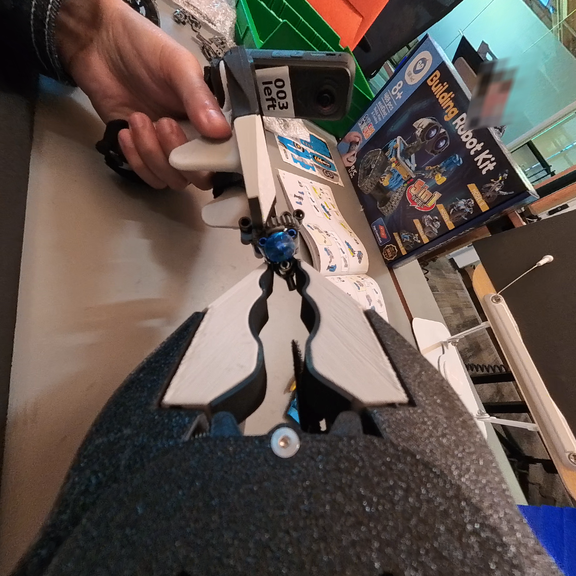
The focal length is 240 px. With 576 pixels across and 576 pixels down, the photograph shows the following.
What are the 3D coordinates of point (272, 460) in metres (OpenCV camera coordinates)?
(-0.003, 0.035, 0.049)

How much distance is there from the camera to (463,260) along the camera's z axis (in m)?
3.368

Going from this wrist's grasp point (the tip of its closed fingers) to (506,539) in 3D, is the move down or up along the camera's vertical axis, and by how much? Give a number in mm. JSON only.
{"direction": "down", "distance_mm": 59}

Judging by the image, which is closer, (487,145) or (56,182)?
(56,182)

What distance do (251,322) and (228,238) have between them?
0.634ft

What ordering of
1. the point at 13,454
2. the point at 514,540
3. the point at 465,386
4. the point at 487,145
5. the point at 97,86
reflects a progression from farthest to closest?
the point at 465,386 > the point at 487,145 > the point at 97,86 > the point at 13,454 > the point at 514,540

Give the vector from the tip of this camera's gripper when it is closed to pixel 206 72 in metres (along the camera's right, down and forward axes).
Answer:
(-0.070, -0.172, 0.058)

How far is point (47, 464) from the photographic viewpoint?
12.8 centimetres

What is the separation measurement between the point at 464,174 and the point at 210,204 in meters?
0.390

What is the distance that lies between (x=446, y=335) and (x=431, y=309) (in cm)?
6.3

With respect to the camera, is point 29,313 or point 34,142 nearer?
point 29,313

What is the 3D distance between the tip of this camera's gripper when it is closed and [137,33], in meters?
0.178

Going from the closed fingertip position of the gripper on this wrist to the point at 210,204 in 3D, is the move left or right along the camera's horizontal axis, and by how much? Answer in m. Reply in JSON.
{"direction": "left", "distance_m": 0.062}

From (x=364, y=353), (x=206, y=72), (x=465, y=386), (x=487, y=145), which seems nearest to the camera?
(x=364, y=353)

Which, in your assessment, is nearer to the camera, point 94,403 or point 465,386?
point 94,403

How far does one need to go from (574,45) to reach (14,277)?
524.3 centimetres

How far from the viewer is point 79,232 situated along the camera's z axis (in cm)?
17.9

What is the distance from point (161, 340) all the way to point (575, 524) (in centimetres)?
56.4

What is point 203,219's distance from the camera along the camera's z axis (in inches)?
7.53

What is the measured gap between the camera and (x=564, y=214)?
0.346m

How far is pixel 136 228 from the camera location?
8.16 inches

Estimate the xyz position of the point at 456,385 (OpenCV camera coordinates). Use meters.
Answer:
(0.308, 0.179, 0.442)

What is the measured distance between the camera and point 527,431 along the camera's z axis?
2.520 meters

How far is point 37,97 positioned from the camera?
0.197 meters

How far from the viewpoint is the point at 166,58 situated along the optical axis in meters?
0.155

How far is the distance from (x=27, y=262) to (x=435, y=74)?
0.578m

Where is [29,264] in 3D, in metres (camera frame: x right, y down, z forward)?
(-0.166, -0.015, 0.156)
